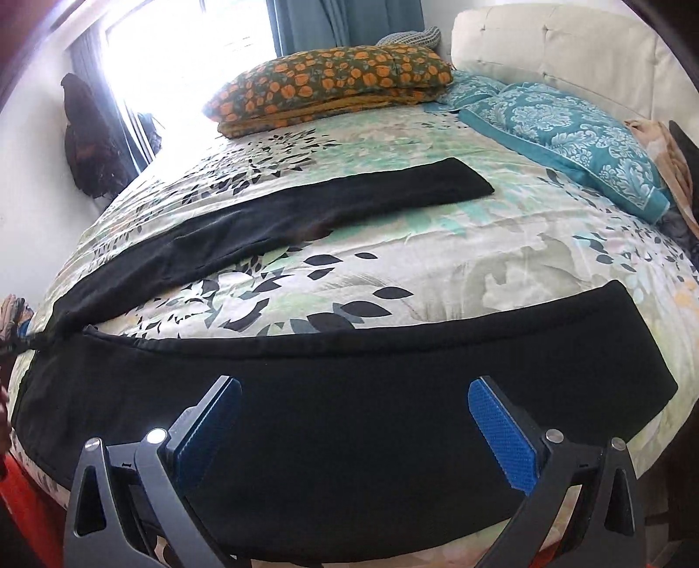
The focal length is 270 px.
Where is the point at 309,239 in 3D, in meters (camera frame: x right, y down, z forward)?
(-0.052, -0.072, 0.313)

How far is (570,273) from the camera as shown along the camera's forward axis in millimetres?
207

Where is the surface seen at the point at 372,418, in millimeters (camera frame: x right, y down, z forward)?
(12, 74, 157)

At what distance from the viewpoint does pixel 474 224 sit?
283mm

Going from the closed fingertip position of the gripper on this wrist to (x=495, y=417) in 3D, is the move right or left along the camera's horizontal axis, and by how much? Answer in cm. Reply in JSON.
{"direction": "right", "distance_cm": 5.1}

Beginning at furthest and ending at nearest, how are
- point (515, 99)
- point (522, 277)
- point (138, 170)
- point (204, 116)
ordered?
point (138, 170), point (204, 116), point (515, 99), point (522, 277)

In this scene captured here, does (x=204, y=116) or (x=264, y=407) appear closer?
(x=264, y=407)

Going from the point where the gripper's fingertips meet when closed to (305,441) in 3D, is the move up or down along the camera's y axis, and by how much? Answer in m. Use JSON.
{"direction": "down", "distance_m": 0.053}

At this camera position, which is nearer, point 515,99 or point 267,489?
point 267,489

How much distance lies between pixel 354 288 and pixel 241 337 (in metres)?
0.109

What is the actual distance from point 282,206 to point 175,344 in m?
0.252

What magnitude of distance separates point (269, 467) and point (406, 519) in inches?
3.53

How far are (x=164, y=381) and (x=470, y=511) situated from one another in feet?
0.818

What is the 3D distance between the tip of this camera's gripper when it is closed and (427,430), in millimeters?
63

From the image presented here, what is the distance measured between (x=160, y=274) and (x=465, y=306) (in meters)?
0.372

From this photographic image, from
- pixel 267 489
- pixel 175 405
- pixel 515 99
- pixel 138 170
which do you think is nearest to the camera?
pixel 267 489

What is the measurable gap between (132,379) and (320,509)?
0.213 m

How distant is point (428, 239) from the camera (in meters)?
0.275

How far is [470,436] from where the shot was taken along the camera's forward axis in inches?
5.36

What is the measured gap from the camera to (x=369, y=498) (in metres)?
0.123

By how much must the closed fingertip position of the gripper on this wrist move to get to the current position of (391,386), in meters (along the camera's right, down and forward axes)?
(0.024, 0.020, 0.040)

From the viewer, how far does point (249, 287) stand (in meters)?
0.264

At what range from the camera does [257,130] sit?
2.805 ft

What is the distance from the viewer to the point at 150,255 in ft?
1.166

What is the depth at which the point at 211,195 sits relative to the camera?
1.575 ft

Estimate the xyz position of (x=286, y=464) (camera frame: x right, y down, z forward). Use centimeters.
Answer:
(-4.2, 10.3, 14.2)
